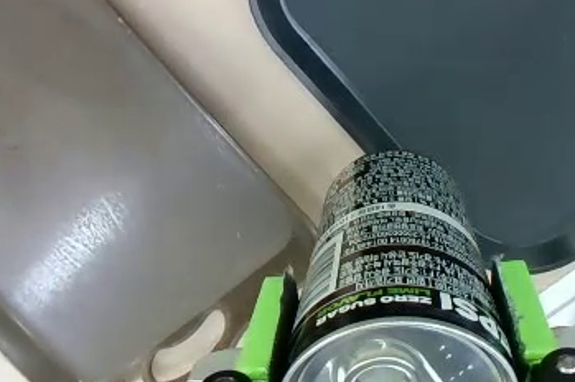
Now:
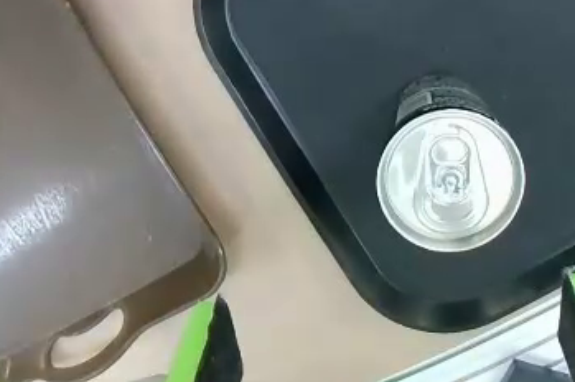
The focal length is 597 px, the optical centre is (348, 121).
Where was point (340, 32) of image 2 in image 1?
[397, 0]
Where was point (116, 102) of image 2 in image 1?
[182, 107]
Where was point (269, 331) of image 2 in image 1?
hidden
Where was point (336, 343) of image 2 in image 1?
hidden
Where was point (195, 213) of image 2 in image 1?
[280, 200]
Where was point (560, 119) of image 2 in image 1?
out of view
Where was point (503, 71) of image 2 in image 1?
[558, 13]
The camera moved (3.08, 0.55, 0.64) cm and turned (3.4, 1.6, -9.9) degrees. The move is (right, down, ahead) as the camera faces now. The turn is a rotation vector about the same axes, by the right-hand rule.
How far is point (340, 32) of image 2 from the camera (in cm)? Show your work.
Match in image 1: (397, 0)
Lens distortion: small
With the camera's turn undone = (397, 0) rotated by (-3.4, -1.6, 9.9) degrees = (397, 45)
Disparity in x = 397 − 340 = 57 px
Pixels from centre = 397 − 348 = 49 px
Depth = (focal length × move right − pixels from centre × move ahead) / disparity = (597 × 3.08 − 49 × 0.64) / 57 = (1838.76 − 31.36) / 57 = 1807.4 / 57 = 31.7 cm
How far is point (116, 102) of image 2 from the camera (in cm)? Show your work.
Match in image 1: (182, 107)
Lens distortion: too large to triangulate
Estimated depth ≈ 33.5 cm
